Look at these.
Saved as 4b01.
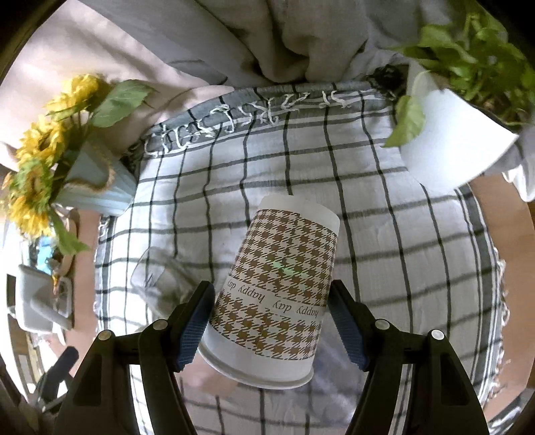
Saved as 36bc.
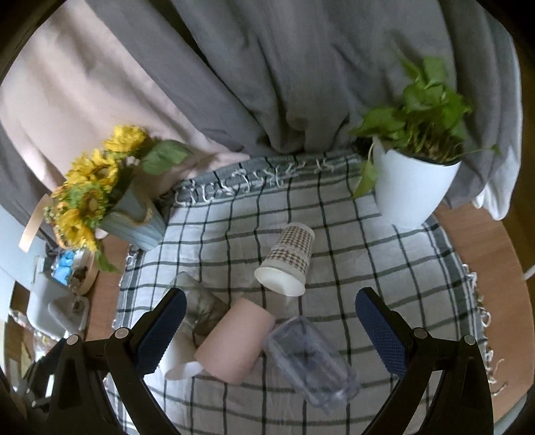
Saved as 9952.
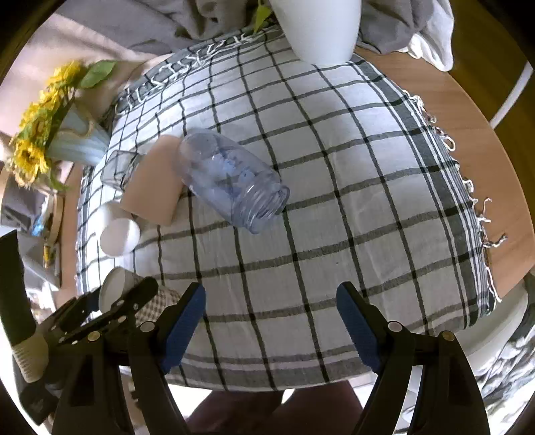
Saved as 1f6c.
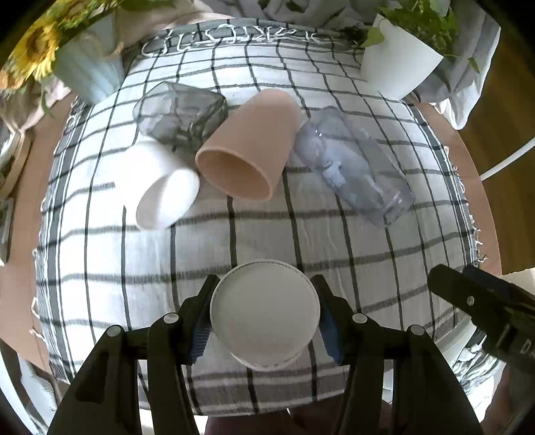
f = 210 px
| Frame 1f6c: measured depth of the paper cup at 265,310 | 3 in. |
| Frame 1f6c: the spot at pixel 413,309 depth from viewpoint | 7 in. |
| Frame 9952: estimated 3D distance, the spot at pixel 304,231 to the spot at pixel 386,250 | 3 in. |
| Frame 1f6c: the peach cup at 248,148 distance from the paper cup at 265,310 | 4 in. |
